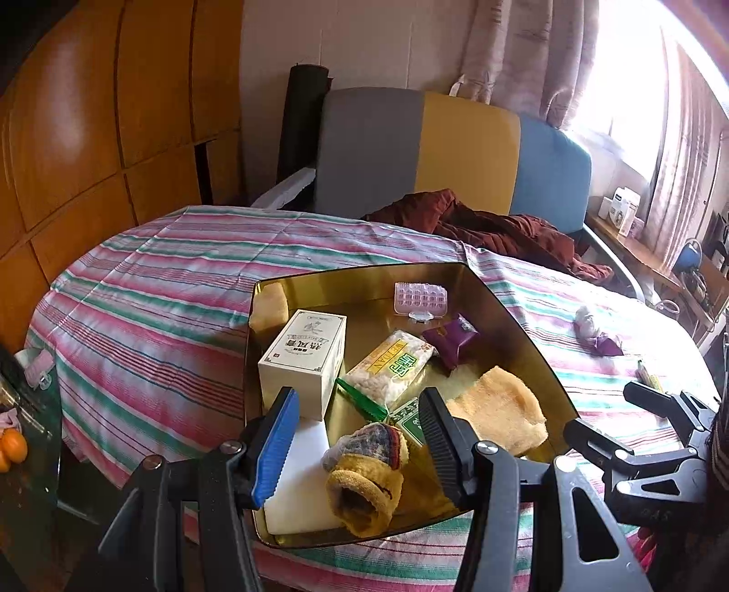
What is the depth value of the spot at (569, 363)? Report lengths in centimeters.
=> about 30.5 centimeters
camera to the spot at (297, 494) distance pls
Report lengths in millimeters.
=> about 171 millimeters
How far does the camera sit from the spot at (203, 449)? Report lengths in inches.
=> about 8.2 inches
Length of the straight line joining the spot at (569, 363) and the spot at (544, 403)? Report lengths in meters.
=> about 0.128 meters
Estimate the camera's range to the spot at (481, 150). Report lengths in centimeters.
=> about 82.2 centimeters
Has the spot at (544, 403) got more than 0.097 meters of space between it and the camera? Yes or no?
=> yes
